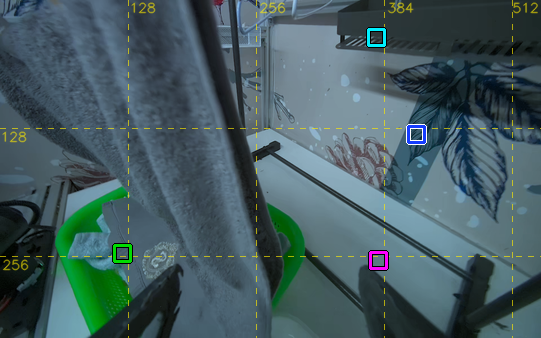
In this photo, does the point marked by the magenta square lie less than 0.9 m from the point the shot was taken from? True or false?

True

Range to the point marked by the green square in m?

~0.28 m

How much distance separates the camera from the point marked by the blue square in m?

~0.48 m

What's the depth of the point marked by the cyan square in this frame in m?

~0.34 m

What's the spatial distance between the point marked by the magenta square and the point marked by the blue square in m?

~0.31 m

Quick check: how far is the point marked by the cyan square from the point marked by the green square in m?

~0.53 m

